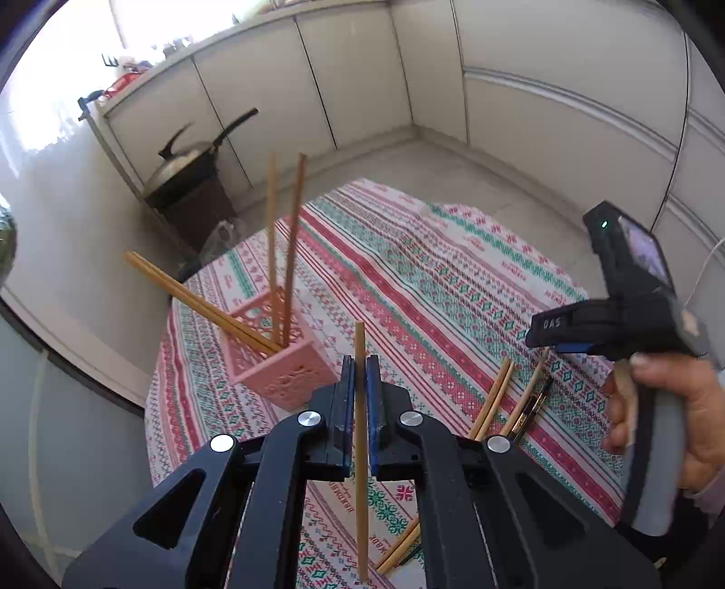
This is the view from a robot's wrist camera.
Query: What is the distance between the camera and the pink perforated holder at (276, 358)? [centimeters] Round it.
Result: 20
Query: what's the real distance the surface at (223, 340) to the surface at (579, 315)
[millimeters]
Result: 278
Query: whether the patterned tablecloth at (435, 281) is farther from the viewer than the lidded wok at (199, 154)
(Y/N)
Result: N
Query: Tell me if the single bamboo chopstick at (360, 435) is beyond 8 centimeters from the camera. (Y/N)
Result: Y
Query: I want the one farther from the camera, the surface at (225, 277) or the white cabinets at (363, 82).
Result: white cabinets at (363, 82)
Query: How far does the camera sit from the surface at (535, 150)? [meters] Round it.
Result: 0.63
